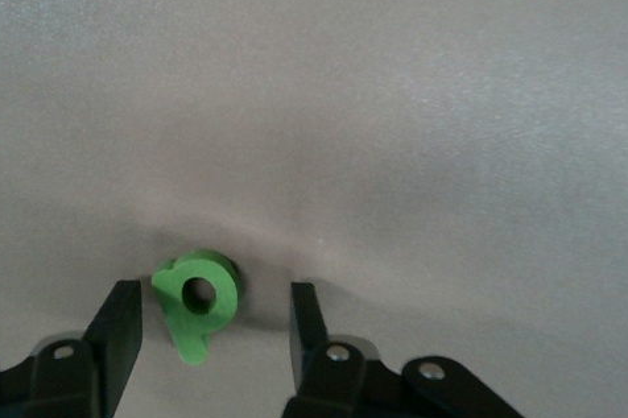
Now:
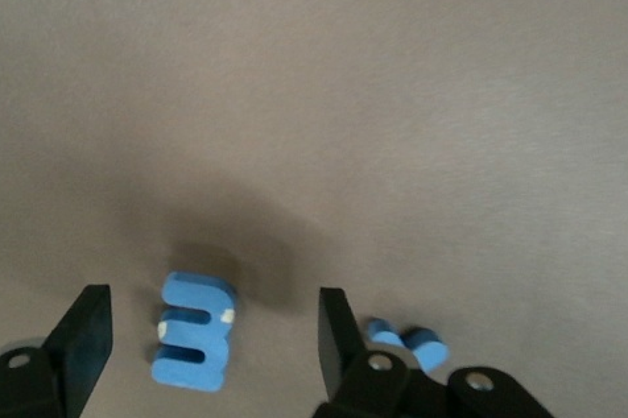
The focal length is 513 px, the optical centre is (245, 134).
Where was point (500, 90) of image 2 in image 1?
[401, 339]
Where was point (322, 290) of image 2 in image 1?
on the gripper
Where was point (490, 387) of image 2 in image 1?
on the gripper
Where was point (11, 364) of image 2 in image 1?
on the gripper
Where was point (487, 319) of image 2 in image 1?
out of view
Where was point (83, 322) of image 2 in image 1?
on the gripper
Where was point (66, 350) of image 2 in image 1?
on the gripper
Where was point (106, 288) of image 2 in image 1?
on the gripper
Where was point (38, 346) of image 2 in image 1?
on the gripper
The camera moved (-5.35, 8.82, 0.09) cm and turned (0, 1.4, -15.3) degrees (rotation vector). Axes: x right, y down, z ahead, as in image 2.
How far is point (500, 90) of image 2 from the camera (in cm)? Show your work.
Match in image 1: (401, 339)
Lens distortion: small
Without the rotation = (401, 339) rotated by (0, -1.4, 15.3) degrees = (328, 370)
Shift in y = 370 - 90 = 280 px
Pixels from centre = 370 - 134 = 236 px
Depth = (focal length * move down - pixels from centre * move ahead) / shift = (513 * 8.82 - 236 * 0.09) / 280 = (4524.66 - 21.24) / 280 = 4503.42 / 280 = 16.1 cm
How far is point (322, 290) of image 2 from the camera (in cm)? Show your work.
Match in image 1: it moves with the camera, so can't triangulate
Depth by eye ≈ 15.3 cm
